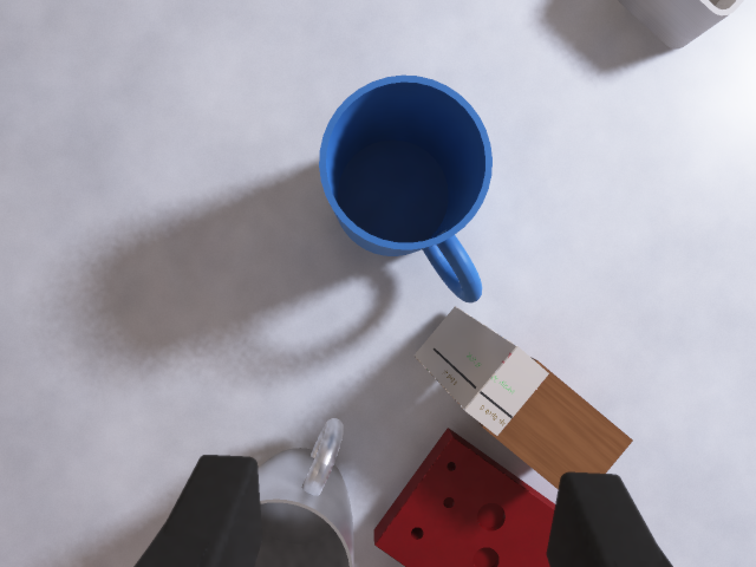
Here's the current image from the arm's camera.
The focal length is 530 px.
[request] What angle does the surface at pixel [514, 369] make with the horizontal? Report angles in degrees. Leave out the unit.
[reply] 17
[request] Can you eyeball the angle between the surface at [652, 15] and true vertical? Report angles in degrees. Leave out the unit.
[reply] 0
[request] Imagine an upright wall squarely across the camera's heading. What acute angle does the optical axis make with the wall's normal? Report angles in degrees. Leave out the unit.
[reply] 88
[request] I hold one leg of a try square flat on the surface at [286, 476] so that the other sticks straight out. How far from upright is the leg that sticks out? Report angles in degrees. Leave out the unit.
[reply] 89
